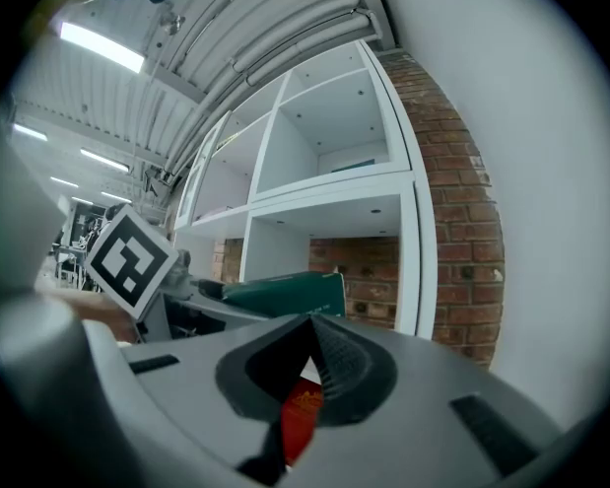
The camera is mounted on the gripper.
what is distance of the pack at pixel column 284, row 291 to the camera 16.3 cm
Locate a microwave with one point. No microwave in view
